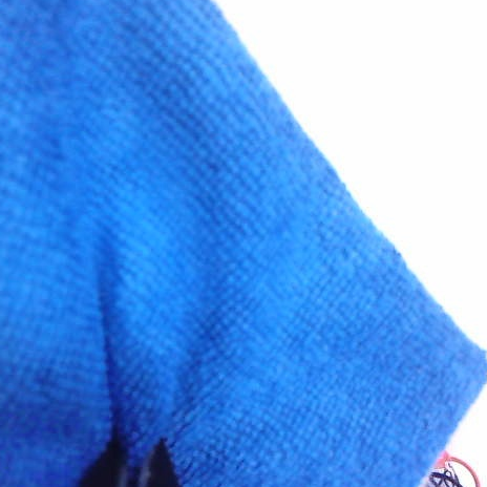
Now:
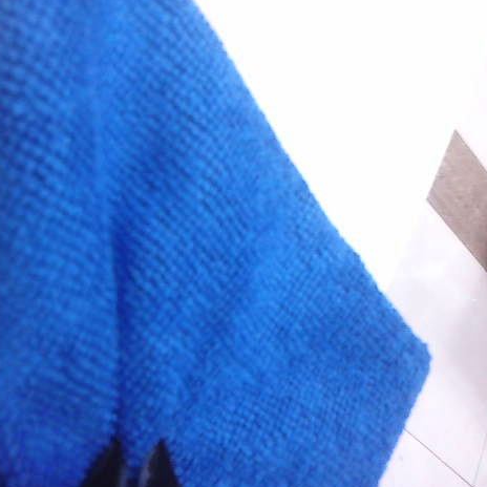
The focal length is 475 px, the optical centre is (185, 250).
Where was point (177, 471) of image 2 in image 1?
moved
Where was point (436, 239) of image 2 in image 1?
out of view
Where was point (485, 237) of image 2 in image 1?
out of view
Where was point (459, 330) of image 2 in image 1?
out of view
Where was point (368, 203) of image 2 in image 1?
out of view
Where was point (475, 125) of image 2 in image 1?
out of view
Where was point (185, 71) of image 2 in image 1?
moved
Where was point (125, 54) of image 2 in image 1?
moved
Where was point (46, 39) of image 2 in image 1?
moved
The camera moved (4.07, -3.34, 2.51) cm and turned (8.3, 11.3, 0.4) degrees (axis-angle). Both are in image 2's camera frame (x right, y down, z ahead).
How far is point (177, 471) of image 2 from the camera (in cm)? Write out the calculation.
Same point in image 1: it moved, so can't triangulate
Depth by eye ≈ 9.5 cm
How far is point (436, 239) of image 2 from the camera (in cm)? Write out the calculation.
Same point in image 1: out of view, so can't triangulate
Depth by eye ≈ 137.8 cm
